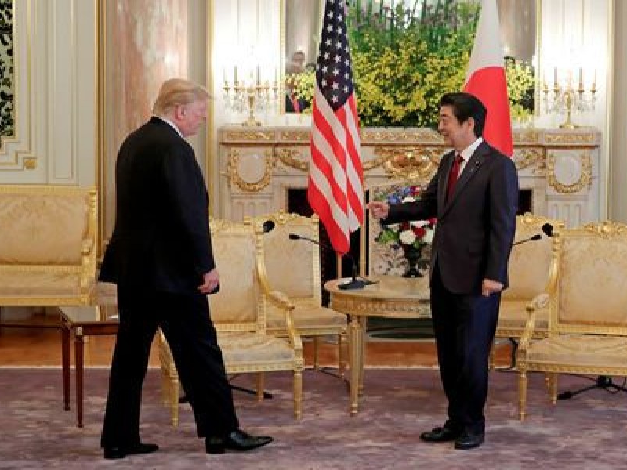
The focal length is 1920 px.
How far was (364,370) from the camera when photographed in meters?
12.0

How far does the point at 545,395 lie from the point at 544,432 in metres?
1.43

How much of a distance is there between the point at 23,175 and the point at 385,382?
15.9 ft

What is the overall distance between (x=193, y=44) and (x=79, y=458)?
7786mm

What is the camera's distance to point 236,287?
10285 mm

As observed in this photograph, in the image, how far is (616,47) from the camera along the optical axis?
1581 cm

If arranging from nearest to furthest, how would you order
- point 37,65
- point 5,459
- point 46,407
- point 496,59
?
point 5,459 → point 46,407 → point 496,59 → point 37,65

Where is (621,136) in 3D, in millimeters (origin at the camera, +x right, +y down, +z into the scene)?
(2543, -811, 15839)

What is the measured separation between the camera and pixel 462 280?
8817 millimetres

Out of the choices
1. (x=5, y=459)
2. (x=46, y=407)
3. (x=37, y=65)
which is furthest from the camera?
(x=37, y=65)

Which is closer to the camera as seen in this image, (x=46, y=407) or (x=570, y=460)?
(x=570, y=460)

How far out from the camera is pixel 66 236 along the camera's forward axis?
1437 centimetres

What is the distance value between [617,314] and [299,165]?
5459 millimetres

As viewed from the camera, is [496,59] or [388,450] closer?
[388,450]

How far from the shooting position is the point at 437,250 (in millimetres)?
9003

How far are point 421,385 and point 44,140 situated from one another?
5.07m

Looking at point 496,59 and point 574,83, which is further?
point 574,83

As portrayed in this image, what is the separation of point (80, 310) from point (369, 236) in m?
5.67

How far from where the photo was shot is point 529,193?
51.1ft

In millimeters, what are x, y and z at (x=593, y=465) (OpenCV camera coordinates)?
(1244, 1024, 8526)

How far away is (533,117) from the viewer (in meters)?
15.9

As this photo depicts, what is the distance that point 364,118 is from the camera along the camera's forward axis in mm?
15650

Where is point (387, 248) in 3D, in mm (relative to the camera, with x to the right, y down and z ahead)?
(583, 108, 15136)
